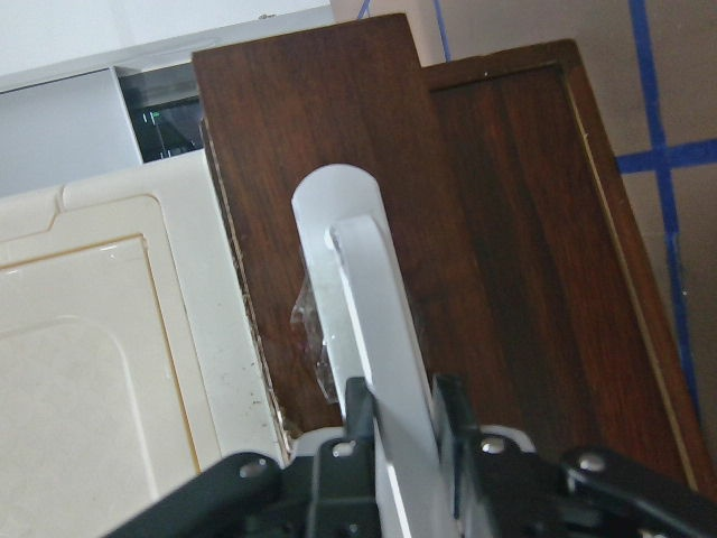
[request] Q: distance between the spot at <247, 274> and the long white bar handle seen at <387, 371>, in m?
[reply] Roughly 0.07 m
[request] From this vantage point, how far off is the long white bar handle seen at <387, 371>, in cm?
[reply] Roughly 15 cm
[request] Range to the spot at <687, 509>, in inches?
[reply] Roughly 3 in
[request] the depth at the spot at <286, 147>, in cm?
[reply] Roughly 19 cm
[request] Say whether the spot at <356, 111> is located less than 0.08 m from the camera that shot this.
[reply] No
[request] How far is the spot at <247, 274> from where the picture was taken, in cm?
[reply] Roughly 19 cm
